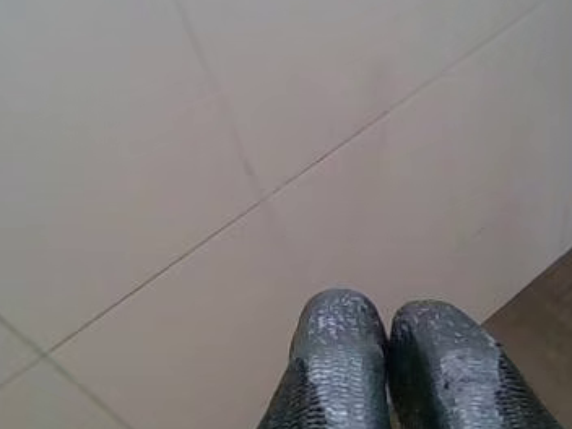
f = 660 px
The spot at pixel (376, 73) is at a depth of 50.5cm.
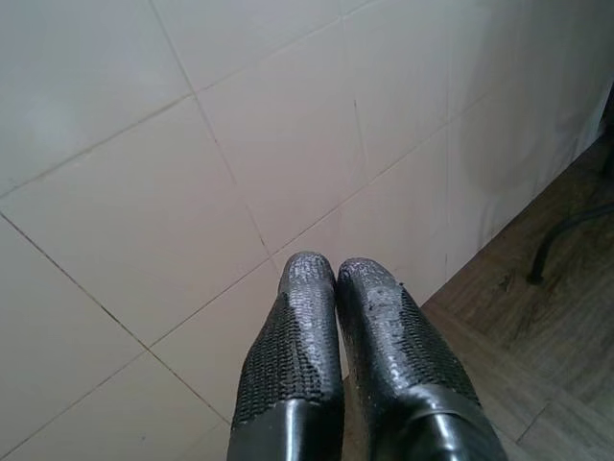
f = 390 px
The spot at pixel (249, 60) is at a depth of 38.7cm.
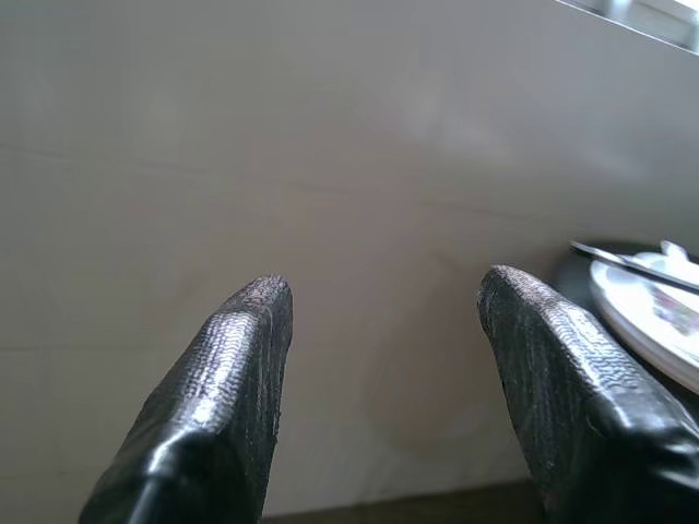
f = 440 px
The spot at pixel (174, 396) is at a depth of 6.0cm.
